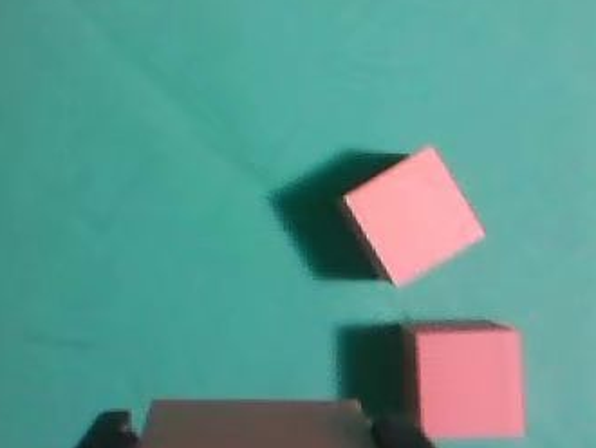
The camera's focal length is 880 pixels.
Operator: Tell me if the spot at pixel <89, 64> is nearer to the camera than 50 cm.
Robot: Yes.
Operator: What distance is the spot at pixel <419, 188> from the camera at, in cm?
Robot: 25.9
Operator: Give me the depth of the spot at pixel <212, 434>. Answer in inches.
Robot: 4.6
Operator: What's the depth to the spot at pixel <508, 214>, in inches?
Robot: 11.4
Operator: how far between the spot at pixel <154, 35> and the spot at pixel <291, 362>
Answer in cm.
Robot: 11.4
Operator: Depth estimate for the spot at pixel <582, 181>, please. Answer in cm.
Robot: 29.0
